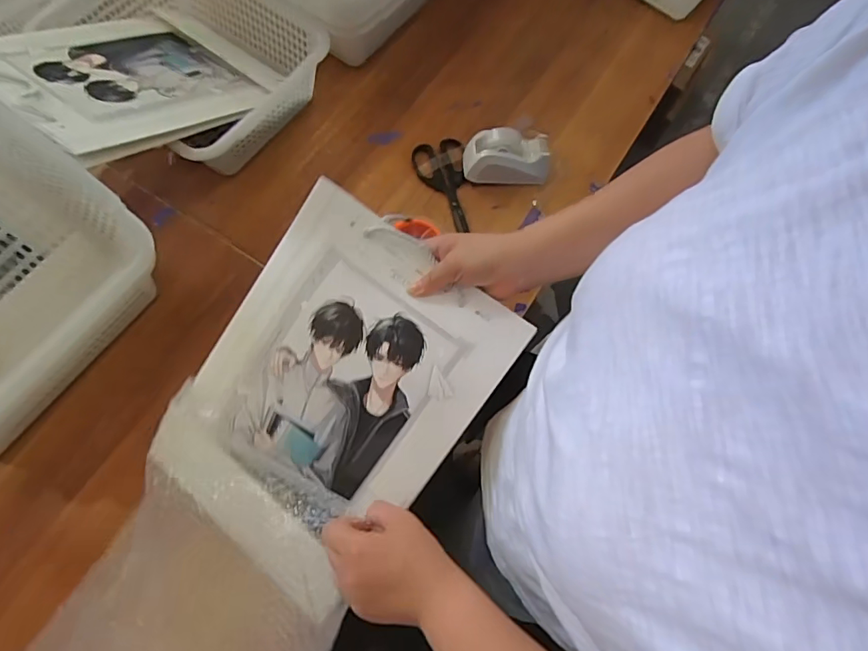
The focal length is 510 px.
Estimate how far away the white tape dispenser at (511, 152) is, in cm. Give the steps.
Edges: (462, 155), (550, 155)
True span ≈ 12.5 cm
Span in the image = 550 - 462 = 88 px
Depth = focal length × true span / span in the image = 510 × 12.5 / 88 = 72.4 cm
